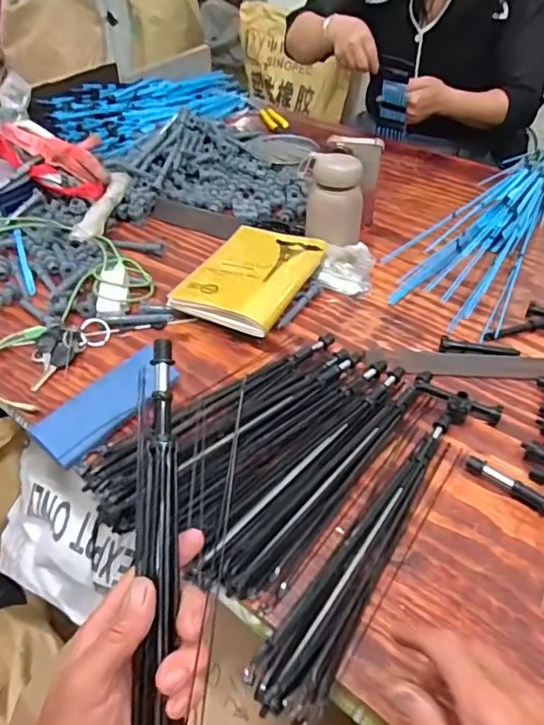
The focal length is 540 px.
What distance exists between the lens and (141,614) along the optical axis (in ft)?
1.043

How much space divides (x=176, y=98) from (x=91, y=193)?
0.485m

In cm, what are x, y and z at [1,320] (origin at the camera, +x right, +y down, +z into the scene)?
(-35.8, -5.6, 71.5)

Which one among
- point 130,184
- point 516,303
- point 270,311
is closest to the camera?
point 270,311

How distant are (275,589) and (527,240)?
0.628 metres

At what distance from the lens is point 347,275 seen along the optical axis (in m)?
0.748

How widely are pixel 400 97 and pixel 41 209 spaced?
688 mm

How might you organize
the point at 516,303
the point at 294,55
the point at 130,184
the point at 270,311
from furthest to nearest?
the point at 294,55 > the point at 130,184 > the point at 516,303 > the point at 270,311

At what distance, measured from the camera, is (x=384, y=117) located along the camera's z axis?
3.603ft

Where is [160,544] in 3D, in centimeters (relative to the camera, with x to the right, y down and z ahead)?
(-7.1, 11.6, 34.5)

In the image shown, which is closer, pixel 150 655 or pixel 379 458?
pixel 150 655

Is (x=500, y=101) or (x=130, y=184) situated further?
(x=500, y=101)

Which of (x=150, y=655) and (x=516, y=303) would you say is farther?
(x=516, y=303)

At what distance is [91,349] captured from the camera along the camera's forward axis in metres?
0.673

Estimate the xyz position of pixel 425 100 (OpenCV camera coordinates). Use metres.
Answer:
(0.295, -0.502, 1.034)

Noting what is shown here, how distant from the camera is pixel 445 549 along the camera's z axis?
490mm

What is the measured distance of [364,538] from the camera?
1.571ft

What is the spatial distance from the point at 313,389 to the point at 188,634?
313mm

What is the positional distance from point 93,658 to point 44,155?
31.57 inches

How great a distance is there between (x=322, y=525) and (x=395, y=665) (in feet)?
0.416

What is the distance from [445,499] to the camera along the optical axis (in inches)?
20.81

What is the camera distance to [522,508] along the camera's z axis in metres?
0.520

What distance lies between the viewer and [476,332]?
2.265 feet
